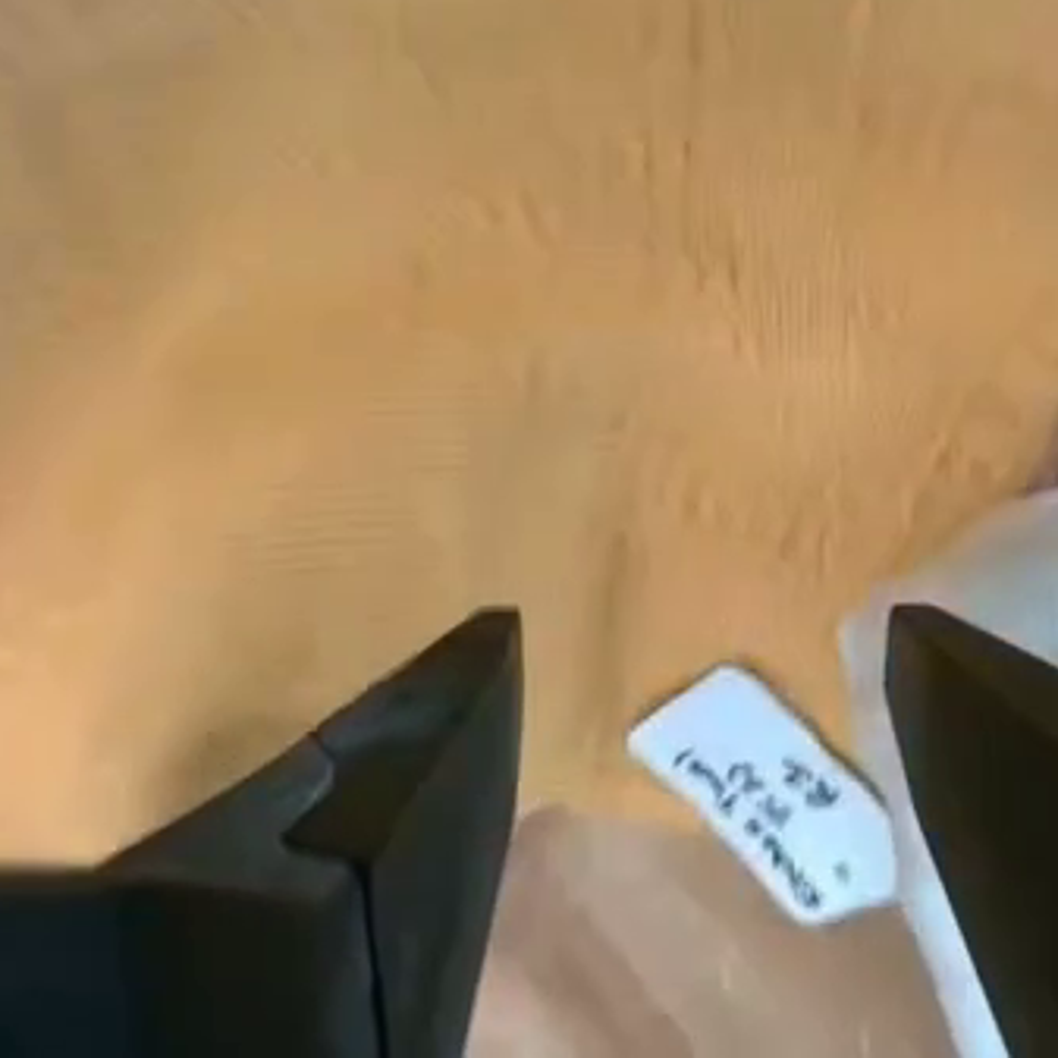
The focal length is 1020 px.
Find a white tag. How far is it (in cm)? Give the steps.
Pixel: (726, 745)
Edge pixels: (729, 845), (826, 750)
Size in pixels = √((826 − 729)² + (845 − 750)²) = 136 px
True size ≈ 2.7 cm
Depth = focal length × true size ÷ size in pixels = 1020 × 2.7 ÷ 136 = 20.2 cm
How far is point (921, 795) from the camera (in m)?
0.098
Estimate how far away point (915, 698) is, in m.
0.099
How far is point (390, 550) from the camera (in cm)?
17.3
